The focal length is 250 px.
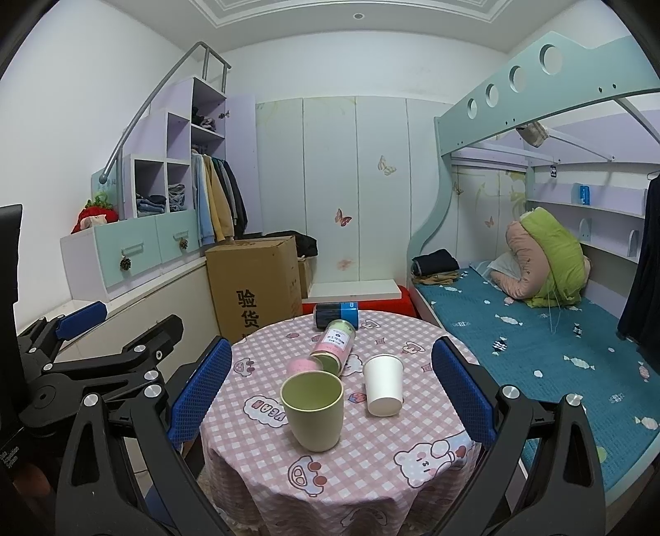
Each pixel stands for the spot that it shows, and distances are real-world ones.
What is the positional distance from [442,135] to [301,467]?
1.975 metres

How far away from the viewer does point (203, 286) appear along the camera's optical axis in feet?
4.131

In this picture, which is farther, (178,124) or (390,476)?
(178,124)

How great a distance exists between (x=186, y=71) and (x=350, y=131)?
1497 mm

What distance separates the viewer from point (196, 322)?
3.818 feet

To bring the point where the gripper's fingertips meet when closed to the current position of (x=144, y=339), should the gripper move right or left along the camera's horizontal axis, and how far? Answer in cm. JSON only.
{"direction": "left", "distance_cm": 10.4}

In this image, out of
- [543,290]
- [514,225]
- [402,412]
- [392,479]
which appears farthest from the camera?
[514,225]

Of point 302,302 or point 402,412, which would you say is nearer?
point 402,412

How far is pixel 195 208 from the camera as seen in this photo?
4.372 feet

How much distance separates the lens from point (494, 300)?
131.4cm

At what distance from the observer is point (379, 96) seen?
63.25 inches

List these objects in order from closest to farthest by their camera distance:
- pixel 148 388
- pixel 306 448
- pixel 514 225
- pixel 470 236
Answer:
1. pixel 148 388
2. pixel 306 448
3. pixel 514 225
4. pixel 470 236

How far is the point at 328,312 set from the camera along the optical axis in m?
0.627

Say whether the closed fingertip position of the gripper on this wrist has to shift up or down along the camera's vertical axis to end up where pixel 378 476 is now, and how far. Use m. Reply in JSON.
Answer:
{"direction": "down", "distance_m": 0.229}

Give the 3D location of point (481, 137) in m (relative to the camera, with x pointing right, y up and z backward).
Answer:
(0.790, 0.681, -1.028)

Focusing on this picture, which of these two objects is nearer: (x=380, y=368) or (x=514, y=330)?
(x=380, y=368)

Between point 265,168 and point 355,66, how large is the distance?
1.120 meters

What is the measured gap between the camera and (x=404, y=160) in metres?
1.727

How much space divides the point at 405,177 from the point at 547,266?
3.878 feet

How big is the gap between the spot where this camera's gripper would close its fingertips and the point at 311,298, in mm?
1591

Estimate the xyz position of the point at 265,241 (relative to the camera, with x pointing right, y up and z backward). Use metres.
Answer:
(-0.366, 0.151, -1.408)

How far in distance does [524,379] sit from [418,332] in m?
0.541

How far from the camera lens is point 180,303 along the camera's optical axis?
3.422 feet

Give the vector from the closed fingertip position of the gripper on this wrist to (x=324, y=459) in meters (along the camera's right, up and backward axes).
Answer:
(-0.008, -0.225, -0.146)

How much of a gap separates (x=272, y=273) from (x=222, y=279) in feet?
0.978

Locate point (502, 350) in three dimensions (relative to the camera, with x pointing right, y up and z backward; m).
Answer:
(0.726, -0.349, -0.854)

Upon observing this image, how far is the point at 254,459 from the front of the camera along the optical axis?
27.1 cm
